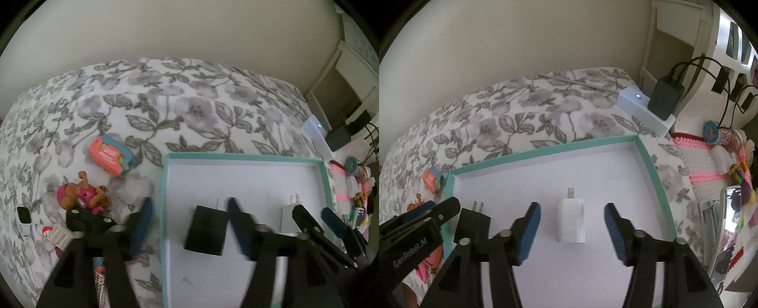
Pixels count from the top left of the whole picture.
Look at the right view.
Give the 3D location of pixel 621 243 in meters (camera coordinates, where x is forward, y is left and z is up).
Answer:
(0.072, -0.029, -0.044)

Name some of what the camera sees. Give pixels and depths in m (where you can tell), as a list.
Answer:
- white power strip (644, 106): 0.218 m
- white wall charger (571, 220): 0.125 m
- black charger (472, 223): 0.137 m
- phone (727, 225)

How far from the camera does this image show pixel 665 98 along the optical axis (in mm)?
170

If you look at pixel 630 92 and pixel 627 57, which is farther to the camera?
pixel 627 57

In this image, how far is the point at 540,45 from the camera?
0.293m

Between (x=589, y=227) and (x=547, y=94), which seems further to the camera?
(x=547, y=94)

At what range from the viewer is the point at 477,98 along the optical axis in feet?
1.017

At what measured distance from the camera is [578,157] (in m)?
0.202

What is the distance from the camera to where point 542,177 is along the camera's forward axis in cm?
19.1

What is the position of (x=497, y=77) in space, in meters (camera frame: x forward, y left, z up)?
(0.346, 0.224, 0.275)

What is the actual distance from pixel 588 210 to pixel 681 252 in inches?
4.88

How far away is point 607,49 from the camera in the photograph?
31.9 centimetres

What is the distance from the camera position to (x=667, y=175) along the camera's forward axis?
0.186m

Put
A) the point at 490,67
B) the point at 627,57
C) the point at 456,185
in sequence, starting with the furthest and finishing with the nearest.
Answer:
the point at 627,57, the point at 490,67, the point at 456,185

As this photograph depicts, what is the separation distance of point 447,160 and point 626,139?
1.082 ft

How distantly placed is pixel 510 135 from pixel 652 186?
0.236 m

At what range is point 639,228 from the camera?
15.4 cm

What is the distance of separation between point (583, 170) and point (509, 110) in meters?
0.203
